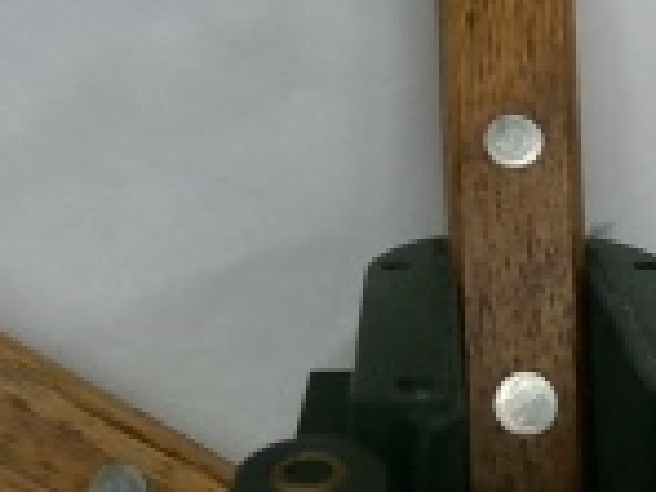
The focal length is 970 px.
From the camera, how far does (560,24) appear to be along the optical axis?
0.089m

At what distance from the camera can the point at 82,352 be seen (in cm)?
11.4

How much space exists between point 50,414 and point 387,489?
4.7 centimetres

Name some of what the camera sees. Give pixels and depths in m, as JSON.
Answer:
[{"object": "wooden-handled utensil", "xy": [511, 55], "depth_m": 0.089}]

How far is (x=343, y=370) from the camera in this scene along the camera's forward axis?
109mm

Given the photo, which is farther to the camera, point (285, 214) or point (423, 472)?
point (285, 214)

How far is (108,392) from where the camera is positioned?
103mm

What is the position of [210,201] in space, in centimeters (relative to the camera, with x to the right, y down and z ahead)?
(-1.3, -0.5, 11.6)

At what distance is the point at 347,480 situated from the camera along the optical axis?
0.223 feet

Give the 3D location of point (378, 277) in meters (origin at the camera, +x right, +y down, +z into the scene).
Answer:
(0.005, 0.003, 0.099)

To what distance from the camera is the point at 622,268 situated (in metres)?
0.088

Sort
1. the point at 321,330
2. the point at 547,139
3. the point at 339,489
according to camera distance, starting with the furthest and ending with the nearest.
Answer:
the point at 321,330 > the point at 547,139 > the point at 339,489

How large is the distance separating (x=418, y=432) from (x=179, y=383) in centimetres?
4.6

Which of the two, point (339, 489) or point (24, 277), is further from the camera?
point (24, 277)

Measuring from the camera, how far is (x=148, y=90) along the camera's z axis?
0.119 m

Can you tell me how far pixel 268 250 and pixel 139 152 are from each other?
0.064ft

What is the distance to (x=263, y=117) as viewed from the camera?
0.386 feet
